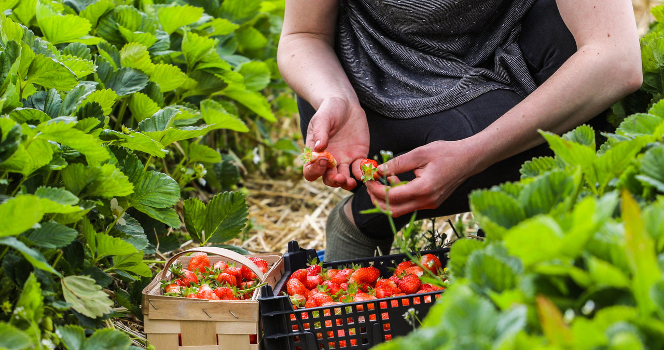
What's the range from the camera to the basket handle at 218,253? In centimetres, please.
Looks like 124.9 cm.
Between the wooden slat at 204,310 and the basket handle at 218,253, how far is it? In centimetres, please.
Best guess: 8.9 cm.
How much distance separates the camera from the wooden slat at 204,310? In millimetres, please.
1199 mm from the camera.
